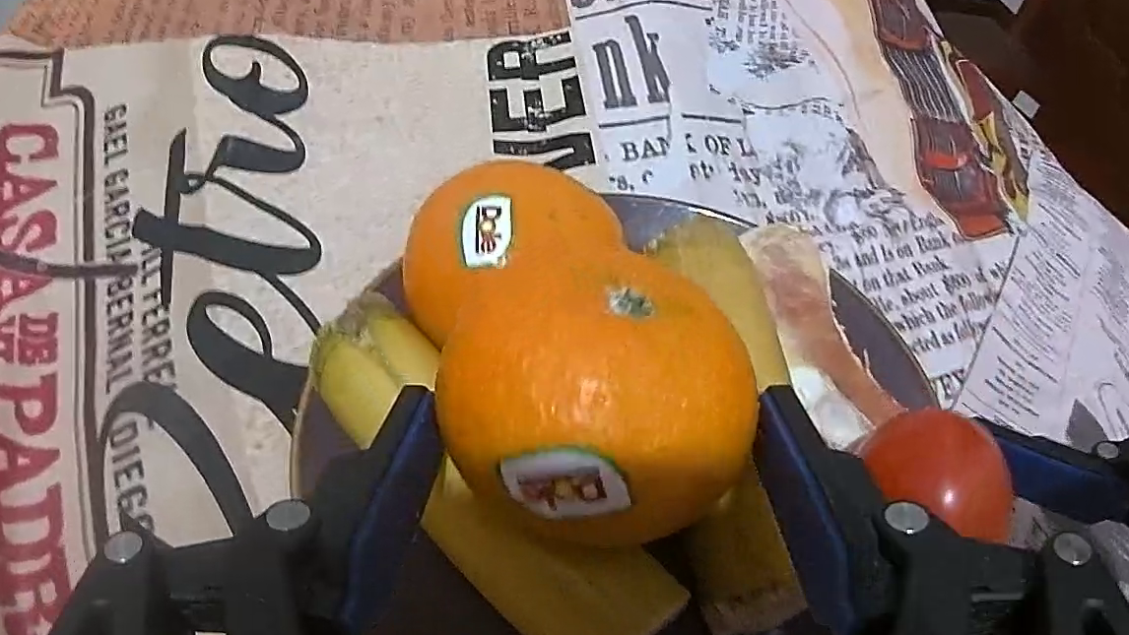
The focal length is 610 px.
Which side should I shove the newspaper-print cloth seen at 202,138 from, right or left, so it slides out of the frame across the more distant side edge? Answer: left
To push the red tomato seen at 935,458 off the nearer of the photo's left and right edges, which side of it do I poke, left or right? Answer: left
